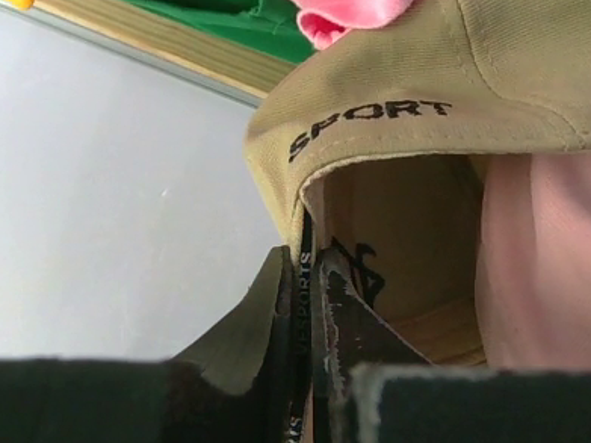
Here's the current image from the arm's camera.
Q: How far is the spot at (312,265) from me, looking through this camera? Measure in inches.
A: approximately 5.1 inches
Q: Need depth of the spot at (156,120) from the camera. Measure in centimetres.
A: approximately 88.3 centimetres
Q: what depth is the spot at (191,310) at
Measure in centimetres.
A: approximately 86.6 centimetres
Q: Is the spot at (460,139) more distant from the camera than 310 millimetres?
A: no
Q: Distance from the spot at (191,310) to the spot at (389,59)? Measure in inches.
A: approximately 29.1 inches
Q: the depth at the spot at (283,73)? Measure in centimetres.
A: approximately 61.6 centimetres
